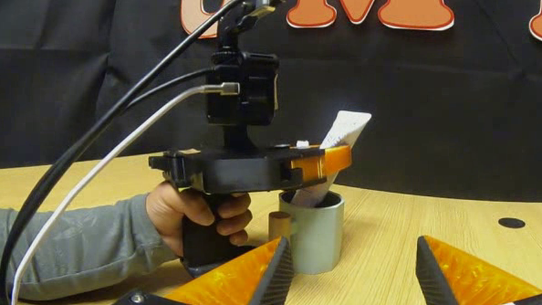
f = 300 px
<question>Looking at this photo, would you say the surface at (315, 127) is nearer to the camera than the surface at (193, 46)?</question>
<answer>yes</answer>
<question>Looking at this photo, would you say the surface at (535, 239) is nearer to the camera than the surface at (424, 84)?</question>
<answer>yes</answer>
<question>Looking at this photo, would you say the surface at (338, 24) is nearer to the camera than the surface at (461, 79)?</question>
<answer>no</answer>
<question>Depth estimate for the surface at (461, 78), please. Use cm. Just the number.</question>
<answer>43.2</answer>
